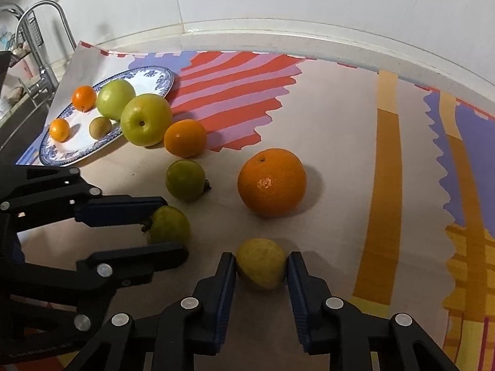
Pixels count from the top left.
Q1. Does hugging the left side of the frame give less or more clearance from the blue-rimmed white plate seen at <146, 79> than hugging the right side?
[1] less
[2] more
A1. 1

Q2. Does the part of the blue-rimmed white plate seen at <146, 79> lie within pixel columns 0 to width / 2?
[1] no
[2] yes
A2. 2

